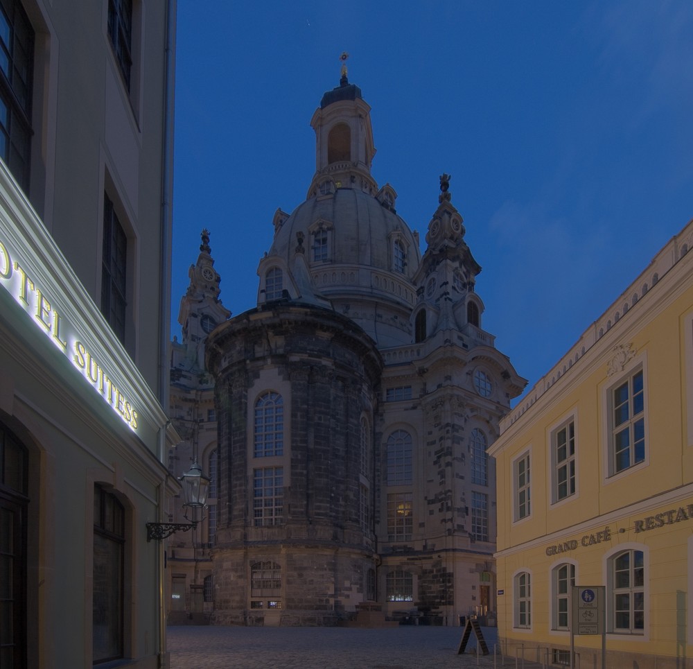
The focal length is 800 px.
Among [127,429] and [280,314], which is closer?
[127,429]

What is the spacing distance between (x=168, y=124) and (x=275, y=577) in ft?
101

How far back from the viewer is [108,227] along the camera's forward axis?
35.5 ft

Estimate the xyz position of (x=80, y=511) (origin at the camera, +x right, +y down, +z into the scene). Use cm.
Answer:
(-277, 185, 834)

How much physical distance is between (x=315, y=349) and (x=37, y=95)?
120 feet

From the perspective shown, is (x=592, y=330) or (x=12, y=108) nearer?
(x=12, y=108)

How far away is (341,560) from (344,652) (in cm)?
1804

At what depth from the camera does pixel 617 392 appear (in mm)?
15188

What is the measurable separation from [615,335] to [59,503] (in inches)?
422

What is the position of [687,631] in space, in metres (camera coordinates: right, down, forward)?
(4.96, 4.32, 11.63)

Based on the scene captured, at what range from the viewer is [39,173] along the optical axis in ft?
24.2

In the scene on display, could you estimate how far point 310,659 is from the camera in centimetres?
2108

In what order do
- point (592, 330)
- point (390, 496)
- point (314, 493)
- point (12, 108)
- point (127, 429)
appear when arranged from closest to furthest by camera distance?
point (12, 108), point (127, 429), point (592, 330), point (314, 493), point (390, 496)

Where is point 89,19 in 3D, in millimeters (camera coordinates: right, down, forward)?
(-2995, -3670, 9328)

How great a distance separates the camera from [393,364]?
51750 millimetres

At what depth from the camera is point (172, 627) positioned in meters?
42.6

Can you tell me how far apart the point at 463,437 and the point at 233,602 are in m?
16.6

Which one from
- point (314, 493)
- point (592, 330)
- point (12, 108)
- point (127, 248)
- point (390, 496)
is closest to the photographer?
point (12, 108)

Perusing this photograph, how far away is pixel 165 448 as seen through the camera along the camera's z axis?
14.0 metres

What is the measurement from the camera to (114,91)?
10.7m

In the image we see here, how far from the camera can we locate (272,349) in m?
44.1

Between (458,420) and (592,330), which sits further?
(458,420)

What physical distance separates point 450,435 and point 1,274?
43282 mm
